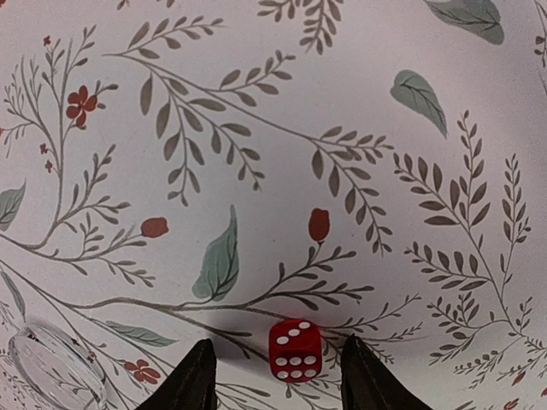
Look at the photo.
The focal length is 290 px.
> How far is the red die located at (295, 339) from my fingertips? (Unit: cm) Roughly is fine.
2 centimeters
